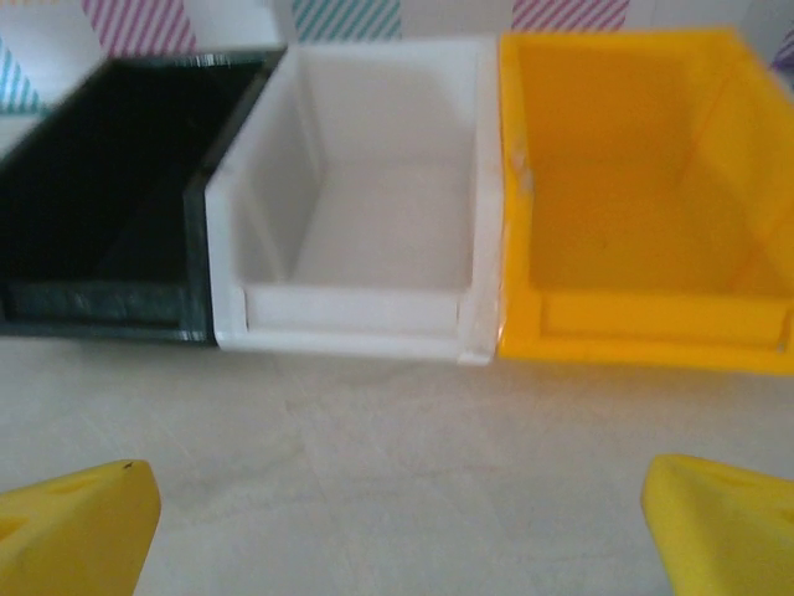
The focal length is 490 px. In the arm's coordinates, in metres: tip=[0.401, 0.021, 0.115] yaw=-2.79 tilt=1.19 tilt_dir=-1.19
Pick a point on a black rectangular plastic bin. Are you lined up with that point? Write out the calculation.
Black rectangular plastic bin: at (103, 224)
Where the gripper would land, going straight down: below the image
Gap right in the image ≈ -0.182 m
Gap up in the image ≈ 0.193 m
Image right, in the arm's axes = (cos(yaw), sin(yaw)) = (cos(-2.79), sin(-2.79)) = (-0.939, -0.344)
Image up, in the arm's axes = (-sin(yaw), cos(yaw)) = (0.344, -0.939)
Move = gap right * image right + gap up * image up = -0.182 * (-0.939, -0.344) + 0.193 * (0.344, -0.939) = (0.237, -0.119) m
Goal = tip + move = (0.401, 0.021) + (0.237, -0.119) = (0.638, -0.098) m
Length of the move = sqrt(0.237^2 + (-0.119)^2) = 0.265 m
Lined up (within 0.02 m)? 0.265 >= 0.02, so no
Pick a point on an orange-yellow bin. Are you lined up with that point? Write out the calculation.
Orange-yellow bin: at (649, 142)
Where the gripper would land, going straight down: below the image
Gap right in the image ≈ 0.151 m
Gap up in the image ≈ 0.232 m
Image right, in the arm's axes = (cos(yaw), sin(yaw)) = (cos(-2.79), sin(-2.79)) = (-0.939, -0.344)
Image up, in the arm's axes = (-sin(yaw), cos(yaw)) = (0.344, -0.939)
Move = gap right * image right + gap up * image up = 0.151 * (-0.939, -0.344) + 0.232 * (0.344, -0.939) = (-0.062, -0.270) m
Goal = tip + move = (0.401, 0.021) + (-0.062, -0.270) = (0.339, -0.249) m
Length of the move = sqrt((-0.062)^2 + (-0.270)^2) = 0.277 m
Lined up (within 0.02 m)? 0.277 >= 0.02, so no
